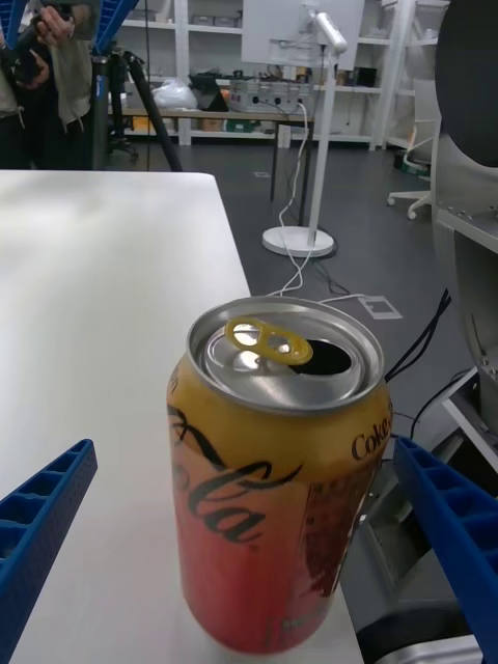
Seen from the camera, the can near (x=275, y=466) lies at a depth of 10 cm.
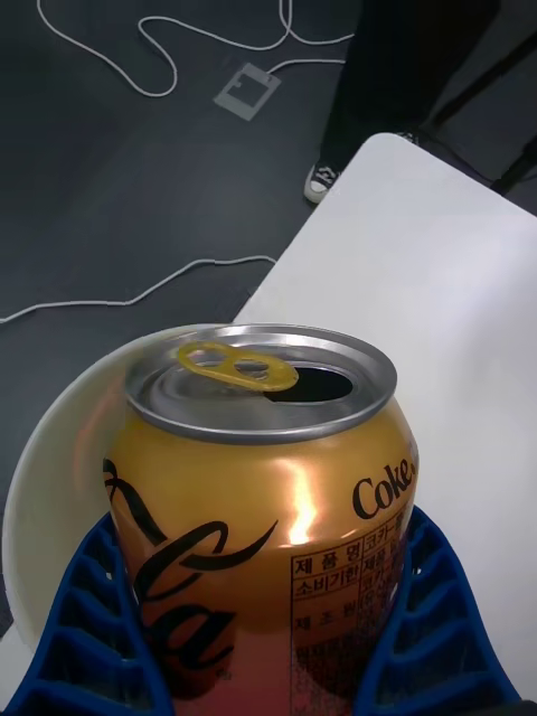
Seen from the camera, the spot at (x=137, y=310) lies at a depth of 131 cm.
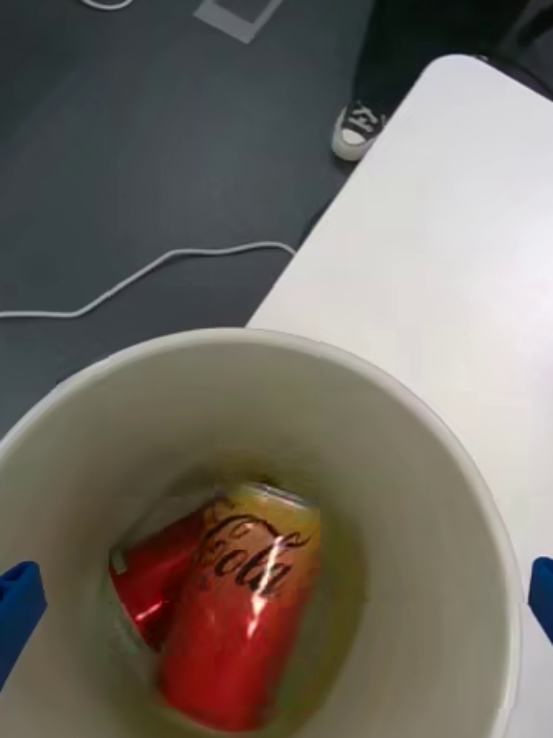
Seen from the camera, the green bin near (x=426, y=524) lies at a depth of 29 cm.
